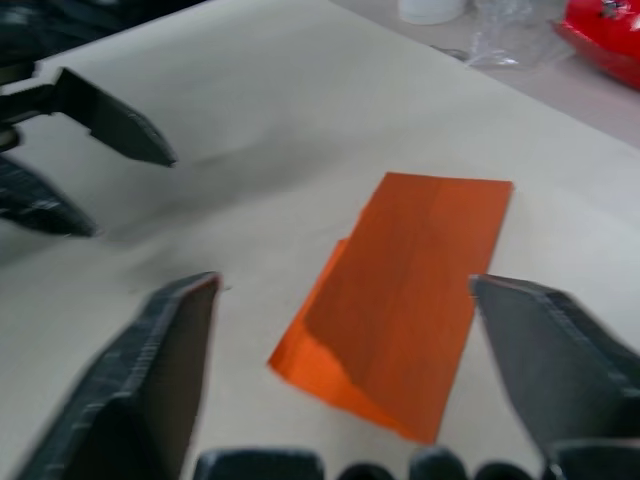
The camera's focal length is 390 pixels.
Between the spot at (226, 207) and the spot at (201, 324), what's closest to the camera? The spot at (201, 324) is closer.
Between the spot at (70, 216) and the spot at (127, 284), what's closest to the camera? The spot at (70, 216) is closer.
Between the spot at (297, 179) and the spot at (561, 312), what's closest to the camera? The spot at (561, 312) is closer.
